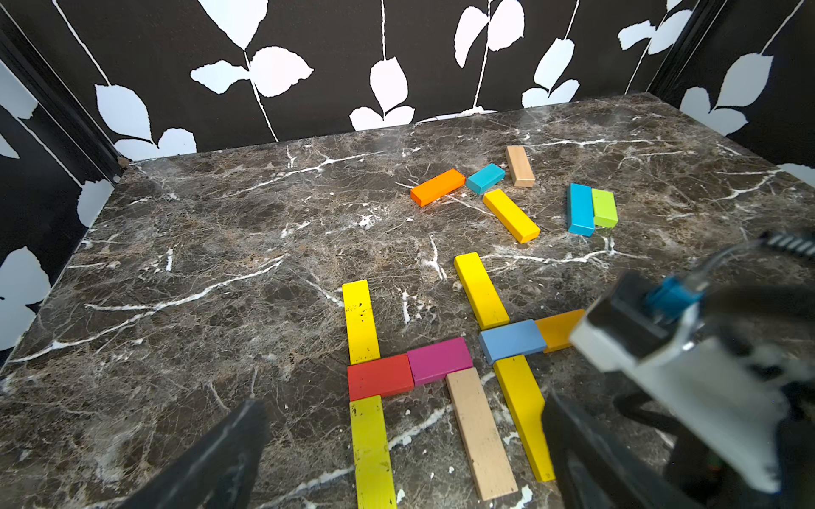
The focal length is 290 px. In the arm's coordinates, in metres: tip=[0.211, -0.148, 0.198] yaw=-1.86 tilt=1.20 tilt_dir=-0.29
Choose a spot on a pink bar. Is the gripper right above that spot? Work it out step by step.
Pink bar: pixel (445, 357)
Spot straight below the gripper: (399, 474)
Offset right in the image ≈ 0.045 m
Offset up in the image ≈ 0.085 m
Image right, in the arm's axes = (cos(yaw), sin(yaw)) = (cos(-1.86), sin(-1.86)) = (-0.285, -0.958)
Image up, in the arm's axes = (-sin(yaw), cos(yaw)) = (0.958, -0.285)
Move = offset right * image right + offset up * image up = 0.045 * (-0.285, -0.958) + 0.085 * (0.958, -0.285) = (0.069, -0.067) m
Target = tip + move = (0.211, -0.148) + (0.069, -0.067) = (0.280, -0.215) m
Distance to move = sqrt(0.069^2 + (-0.067)^2) = 0.096 m
Lined up (within 0.02 m)? 0.096 >= 0.02, so no
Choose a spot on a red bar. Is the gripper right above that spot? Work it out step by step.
Red bar: pixel (383, 377)
Spot straight below the gripper: (399, 474)
Offset right in the image ≈ -0.016 m
Offset up in the image ≈ 0.068 m
Image right, in the arm's axes = (cos(yaw), sin(yaw)) = (cos(-1.86), sin(-1.86)) = (-0.285, -0.958)
Image up, in the arm's axes = (-sin(yaw), cos(yaw)) = (0.958, -0.285)
Move = offset right * image right + offset up * image up = -0.016 * (-0.285, -0.958) + 0.068 * (0.958, -0.285) = (0.070, -0.004) m
Target = tip + move = (0.211, -0.148) + (0.070, -0.004) = (0.281, -0.152) m
Distance to move = sqrt(0.070^2 + (-0.004)^2) = 0.070 m
Lined up (within 0.02 m)? 0.070 >= 0.02, so no
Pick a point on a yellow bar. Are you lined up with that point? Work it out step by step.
Yellow bar: pixel (372, 457)
Spot straight below the gripper: (399, 474)
Offset right in the image ≈ -0.023 m
Offset up in the image ≈ 0.010 m
Image right, in the arm's axes = (cos(yaw), sin(yaw)) = (cos(-1.86), sin(-1.86)) = (-0.285, -0.958)
Image up, in the arm's axes = (-sin(yaw), cos(yaw)) = (0.958, -0.285)
Move = offset right * image right + offset up * image up = -0.023 * (-0.285, -0.958) + 0.010 * (0.958, -0.285) = (0.016, 0.019) m
Target = tip + move = (0.211, -0.148) + (0.016, 0.019) = (0.227, -0.129) m
Distance to move = sqrt(0.016^2 + 0.019^2) = 0.025 m
Lined up (within 0.02 m)? 0.025 >= 0.02, so no
